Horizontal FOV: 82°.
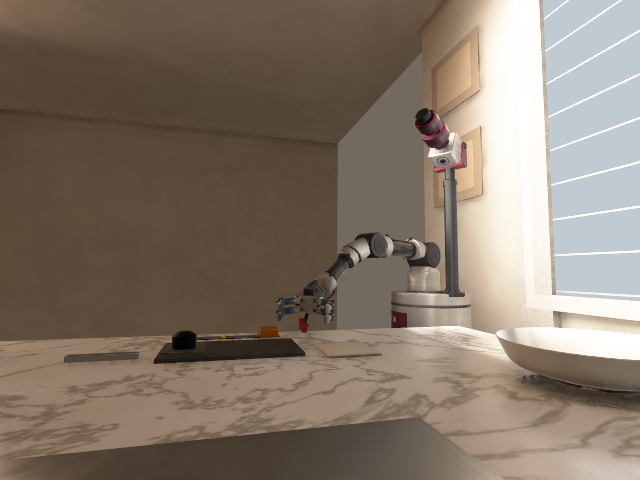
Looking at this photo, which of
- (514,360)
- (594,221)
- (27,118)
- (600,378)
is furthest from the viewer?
(27,118)

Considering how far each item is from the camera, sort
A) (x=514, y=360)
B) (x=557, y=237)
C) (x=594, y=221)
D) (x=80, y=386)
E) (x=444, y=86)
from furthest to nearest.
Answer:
1. (x=444, y=86)
2. (x=557, y=237)
3. (x=594, y=221)
4. (x=514, y=360)
5. (x=80, y=386)

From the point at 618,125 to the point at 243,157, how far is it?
149.54 inches

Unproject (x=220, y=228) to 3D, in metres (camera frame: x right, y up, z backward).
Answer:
(-1.166, 0.135, -4.306)

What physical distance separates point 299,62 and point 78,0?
1.484 m

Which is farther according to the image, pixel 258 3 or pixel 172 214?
pixel 172 214

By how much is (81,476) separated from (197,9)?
2678mm

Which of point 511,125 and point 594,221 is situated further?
point 511,125

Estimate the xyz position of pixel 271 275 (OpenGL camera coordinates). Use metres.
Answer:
(-0.583, -0.427, -4.415)

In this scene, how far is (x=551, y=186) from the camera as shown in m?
1.465

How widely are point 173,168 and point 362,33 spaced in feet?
8.719

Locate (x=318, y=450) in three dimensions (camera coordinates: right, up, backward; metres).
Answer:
(-0.002, -0.225, -0.393)

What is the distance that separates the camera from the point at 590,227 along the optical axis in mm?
1304

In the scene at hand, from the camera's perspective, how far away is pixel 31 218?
3.820 metres

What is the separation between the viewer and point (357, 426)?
1.494 ft

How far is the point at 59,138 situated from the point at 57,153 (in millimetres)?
166

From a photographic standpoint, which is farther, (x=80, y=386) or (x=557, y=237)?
(x=557, y=237)

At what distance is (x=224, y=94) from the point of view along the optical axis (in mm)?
3470

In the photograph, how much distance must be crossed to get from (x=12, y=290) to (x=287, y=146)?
3308 mm

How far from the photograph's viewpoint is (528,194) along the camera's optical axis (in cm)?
154.9

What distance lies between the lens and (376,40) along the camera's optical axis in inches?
103.91

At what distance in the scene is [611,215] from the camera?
4.051ft

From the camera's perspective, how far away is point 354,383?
2.091 ft
